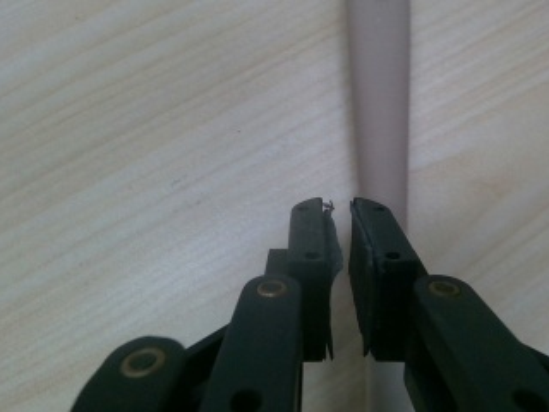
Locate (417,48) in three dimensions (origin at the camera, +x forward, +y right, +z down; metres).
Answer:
(0.137, 0.054, -0.059)

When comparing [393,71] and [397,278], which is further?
[393,71]

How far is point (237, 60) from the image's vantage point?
14.3cm

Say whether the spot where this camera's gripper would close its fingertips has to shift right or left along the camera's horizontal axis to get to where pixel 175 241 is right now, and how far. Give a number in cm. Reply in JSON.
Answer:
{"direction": "left", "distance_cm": 5.3}

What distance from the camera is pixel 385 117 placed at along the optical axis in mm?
112

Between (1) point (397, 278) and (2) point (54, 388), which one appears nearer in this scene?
(1) point (397, 278)

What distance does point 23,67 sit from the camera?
0.151 metres

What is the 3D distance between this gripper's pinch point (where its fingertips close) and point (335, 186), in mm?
24

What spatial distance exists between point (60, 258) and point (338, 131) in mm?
110

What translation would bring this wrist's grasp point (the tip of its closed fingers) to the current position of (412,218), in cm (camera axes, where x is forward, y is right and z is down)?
(1.5, 3.0, -0.3)

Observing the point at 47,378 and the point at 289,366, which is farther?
the point at 47,378

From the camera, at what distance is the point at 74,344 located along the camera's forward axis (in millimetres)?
133

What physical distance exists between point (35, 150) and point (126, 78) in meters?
0.043

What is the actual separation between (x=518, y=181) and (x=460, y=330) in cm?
9.4

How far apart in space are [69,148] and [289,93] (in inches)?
3.32

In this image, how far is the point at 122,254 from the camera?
13.6 centimetres

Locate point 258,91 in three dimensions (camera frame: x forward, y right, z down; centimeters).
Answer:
(14.0, -0.6, -4.3)

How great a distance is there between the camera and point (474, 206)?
0.126m

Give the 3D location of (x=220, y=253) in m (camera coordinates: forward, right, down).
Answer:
(0.132, -0.019, 0.017)

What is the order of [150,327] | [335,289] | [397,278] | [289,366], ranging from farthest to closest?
[150,327], [335,289], [397,278], [289,366]

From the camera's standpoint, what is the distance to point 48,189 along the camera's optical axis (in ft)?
0.467

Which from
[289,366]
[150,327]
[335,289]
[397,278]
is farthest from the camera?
[150,327]

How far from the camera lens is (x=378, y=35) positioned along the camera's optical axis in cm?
11.9

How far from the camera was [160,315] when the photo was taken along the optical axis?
0.132 metres

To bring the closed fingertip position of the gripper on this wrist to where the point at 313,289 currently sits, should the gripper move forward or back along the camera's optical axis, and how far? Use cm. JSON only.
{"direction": "back", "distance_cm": 3.8}

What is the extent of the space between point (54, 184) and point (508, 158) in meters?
0.165

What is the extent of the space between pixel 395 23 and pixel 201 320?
0.120 m
